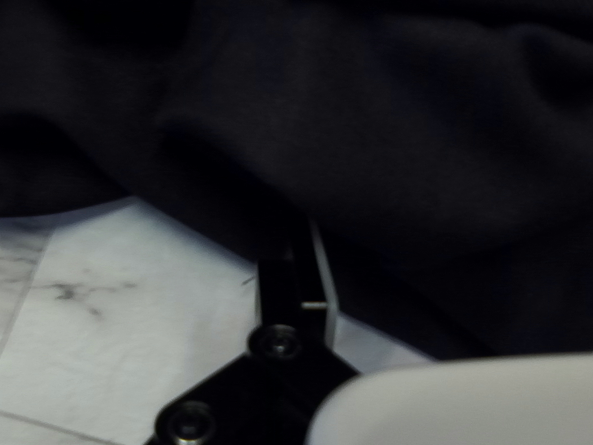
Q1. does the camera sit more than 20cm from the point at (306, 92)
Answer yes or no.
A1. no

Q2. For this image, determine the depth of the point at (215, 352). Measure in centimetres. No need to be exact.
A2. 18cm

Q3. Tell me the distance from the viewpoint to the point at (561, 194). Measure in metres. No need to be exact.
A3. 0.14m

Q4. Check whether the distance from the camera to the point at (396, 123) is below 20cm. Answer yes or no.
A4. yes

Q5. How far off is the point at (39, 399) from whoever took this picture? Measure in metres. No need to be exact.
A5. 0.17m

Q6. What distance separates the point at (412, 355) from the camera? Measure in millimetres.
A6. 208mm

